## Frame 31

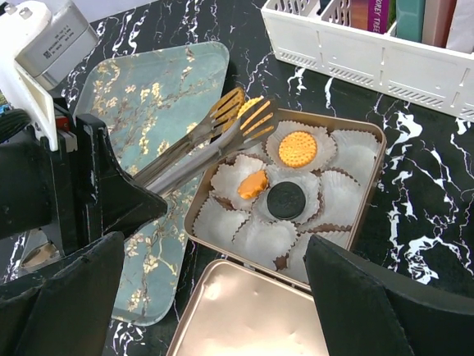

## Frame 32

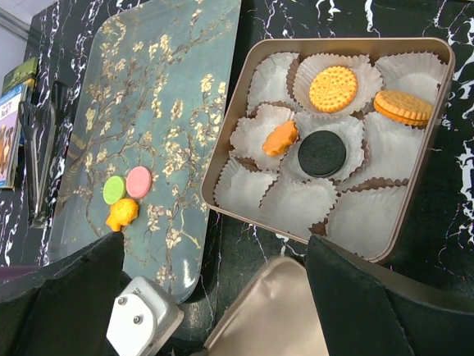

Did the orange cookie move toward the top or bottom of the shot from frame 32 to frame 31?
Bottom.
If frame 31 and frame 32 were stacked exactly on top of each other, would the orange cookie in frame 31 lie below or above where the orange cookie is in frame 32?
Below.
